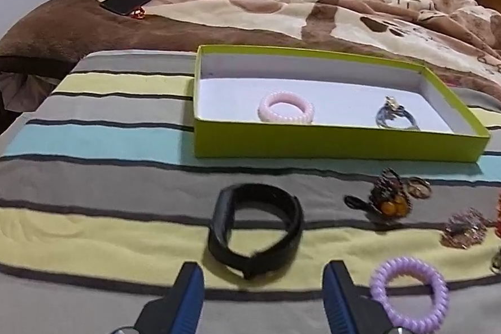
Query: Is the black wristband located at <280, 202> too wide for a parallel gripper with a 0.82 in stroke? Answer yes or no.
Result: Yes
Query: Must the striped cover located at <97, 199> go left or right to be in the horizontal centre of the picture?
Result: Right
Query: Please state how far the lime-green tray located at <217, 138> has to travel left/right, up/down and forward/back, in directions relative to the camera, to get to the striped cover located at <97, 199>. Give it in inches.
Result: Left by 3.0 in, down by 1.7 in, back by 1.4 in
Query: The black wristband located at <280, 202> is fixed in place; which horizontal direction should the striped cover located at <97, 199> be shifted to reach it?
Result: Right
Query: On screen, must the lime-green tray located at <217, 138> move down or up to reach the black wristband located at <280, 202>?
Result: Down
